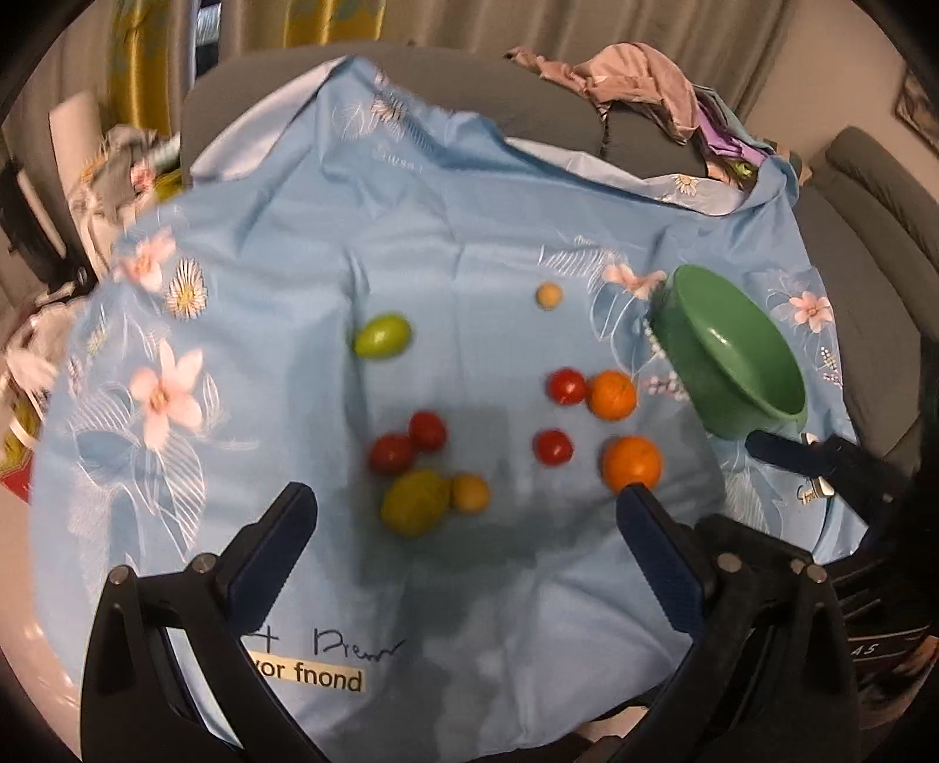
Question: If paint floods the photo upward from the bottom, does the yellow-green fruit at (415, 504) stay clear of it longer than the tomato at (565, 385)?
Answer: no

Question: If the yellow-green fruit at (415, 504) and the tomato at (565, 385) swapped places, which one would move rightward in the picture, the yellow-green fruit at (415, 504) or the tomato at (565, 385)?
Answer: the yellow-green fruit

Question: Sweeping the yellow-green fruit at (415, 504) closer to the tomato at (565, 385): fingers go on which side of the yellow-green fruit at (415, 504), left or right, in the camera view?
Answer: left

